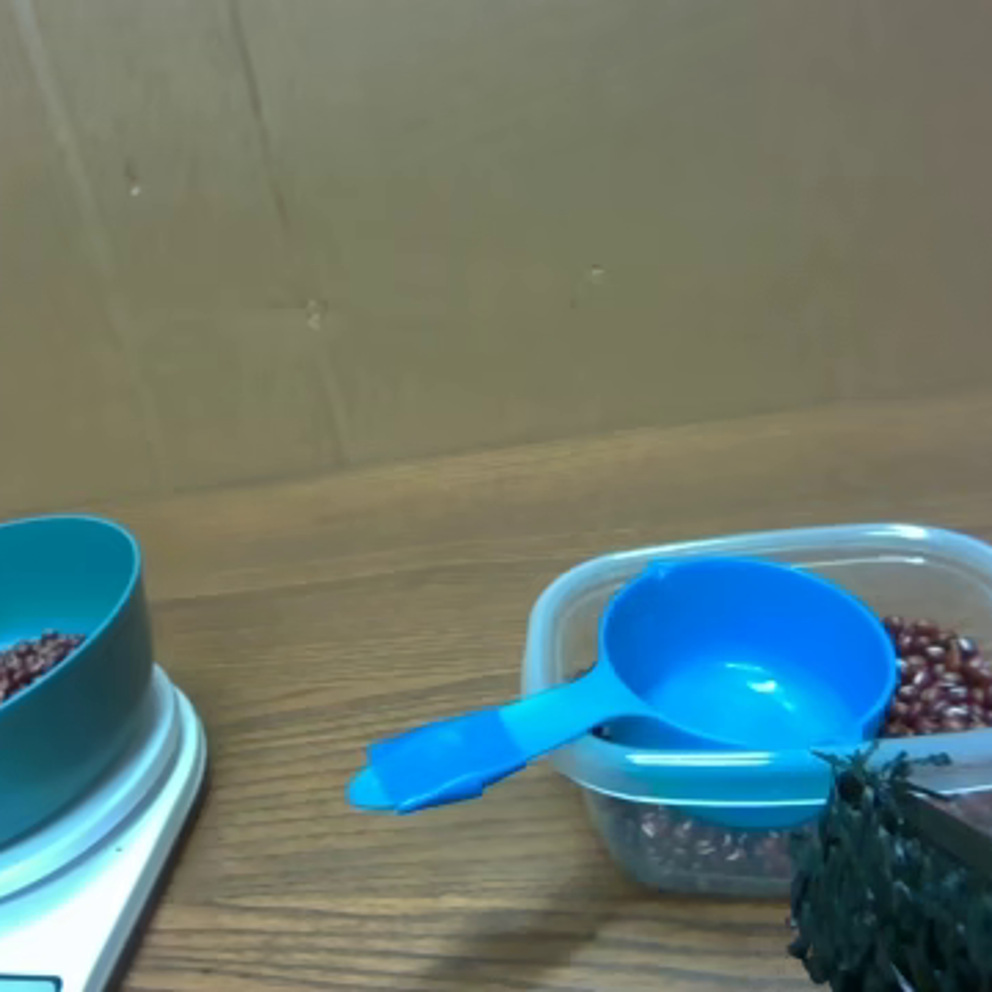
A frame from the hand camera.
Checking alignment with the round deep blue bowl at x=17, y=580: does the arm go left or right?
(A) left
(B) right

(A) left

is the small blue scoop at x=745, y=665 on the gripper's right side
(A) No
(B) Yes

(B) Yes

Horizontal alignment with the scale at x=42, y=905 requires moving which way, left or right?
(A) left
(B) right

(A) left

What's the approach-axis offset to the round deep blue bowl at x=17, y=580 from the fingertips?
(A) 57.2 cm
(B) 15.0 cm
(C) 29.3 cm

(C) 29.3 cm

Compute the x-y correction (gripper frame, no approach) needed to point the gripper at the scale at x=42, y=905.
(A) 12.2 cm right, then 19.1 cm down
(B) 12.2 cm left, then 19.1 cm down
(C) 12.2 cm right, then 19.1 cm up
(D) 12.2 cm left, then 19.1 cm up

(B) 12.2 cm left, then 19.1 cm down

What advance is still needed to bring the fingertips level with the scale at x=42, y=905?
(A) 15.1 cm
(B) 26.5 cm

(A) 15.1 cm

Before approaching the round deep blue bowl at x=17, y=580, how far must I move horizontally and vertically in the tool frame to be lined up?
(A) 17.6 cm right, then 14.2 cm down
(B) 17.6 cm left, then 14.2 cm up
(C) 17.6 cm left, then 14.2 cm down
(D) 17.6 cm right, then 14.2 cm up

(C) 17.6 cm left, then 14.2 cm down

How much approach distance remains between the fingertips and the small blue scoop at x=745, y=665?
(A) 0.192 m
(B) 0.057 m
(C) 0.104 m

(A) 0.192 m

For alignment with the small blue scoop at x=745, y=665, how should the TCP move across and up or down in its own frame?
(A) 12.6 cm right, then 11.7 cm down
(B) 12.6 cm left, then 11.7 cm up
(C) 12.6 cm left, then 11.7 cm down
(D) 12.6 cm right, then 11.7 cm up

(A) 12.6 cm right, then 11.7 cm down

